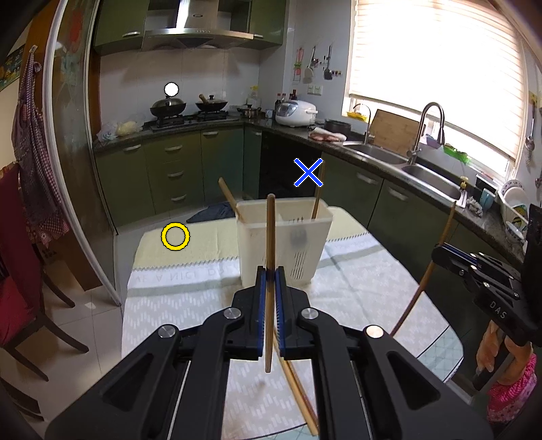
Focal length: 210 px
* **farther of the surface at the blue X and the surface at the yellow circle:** the surface at the blue X
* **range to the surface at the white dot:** 154.9 cm
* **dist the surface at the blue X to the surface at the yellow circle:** 95.6 cm
